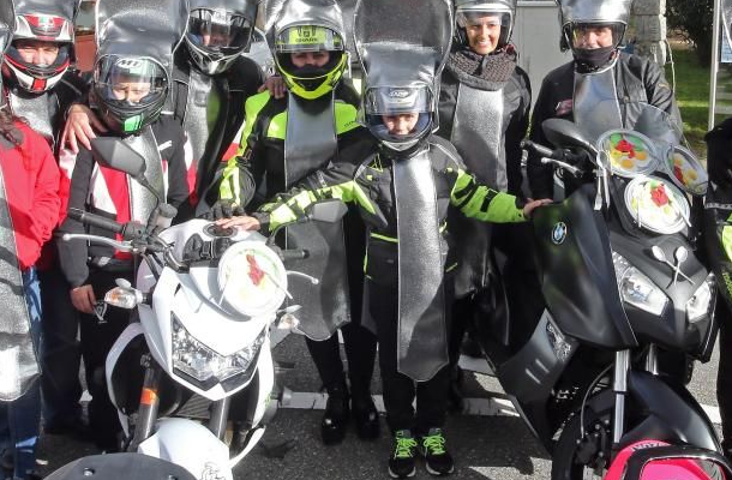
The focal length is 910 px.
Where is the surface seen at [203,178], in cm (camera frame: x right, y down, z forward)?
(-73, -28, 414)

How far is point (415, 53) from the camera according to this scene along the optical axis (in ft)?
11.8

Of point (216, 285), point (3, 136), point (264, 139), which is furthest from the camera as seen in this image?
point (264, 139)

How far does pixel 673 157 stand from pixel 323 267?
1.53 m

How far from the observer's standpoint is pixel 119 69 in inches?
136

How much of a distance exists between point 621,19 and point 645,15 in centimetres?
626

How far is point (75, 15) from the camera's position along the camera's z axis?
4094 millimetres

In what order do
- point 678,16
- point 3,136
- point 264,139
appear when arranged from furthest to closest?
point 678,16, point 264,139, point 3,136

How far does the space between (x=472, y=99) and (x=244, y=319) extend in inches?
64.8

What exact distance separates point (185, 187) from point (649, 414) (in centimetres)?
208

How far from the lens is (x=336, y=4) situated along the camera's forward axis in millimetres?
4265

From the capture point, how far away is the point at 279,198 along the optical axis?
11.4 feet

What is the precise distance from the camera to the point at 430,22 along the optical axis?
12.1ft

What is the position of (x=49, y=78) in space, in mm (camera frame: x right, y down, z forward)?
(-1288, -662, 3772)

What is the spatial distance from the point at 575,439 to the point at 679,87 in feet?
42.0

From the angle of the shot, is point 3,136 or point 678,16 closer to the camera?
point 3,136

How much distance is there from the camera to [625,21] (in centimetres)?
392

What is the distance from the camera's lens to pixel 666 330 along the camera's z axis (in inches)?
104

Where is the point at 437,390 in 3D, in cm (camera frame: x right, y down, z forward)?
(30, 62, 378)

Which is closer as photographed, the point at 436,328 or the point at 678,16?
the point at 436,328

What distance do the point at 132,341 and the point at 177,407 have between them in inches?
13.1

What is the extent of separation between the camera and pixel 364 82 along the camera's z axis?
3.49 meters

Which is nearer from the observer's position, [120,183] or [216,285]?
[216,285]
